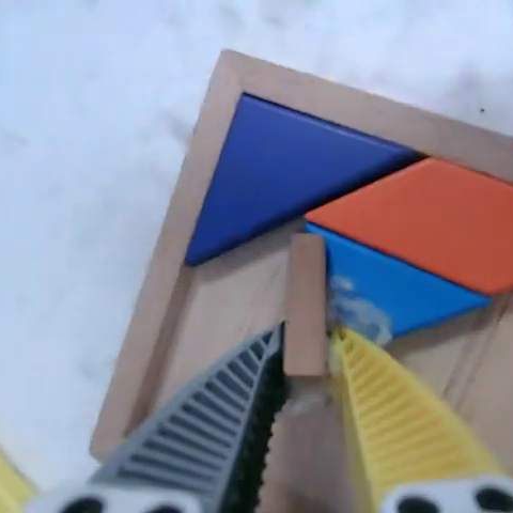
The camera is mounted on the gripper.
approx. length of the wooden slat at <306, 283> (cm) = 3.4
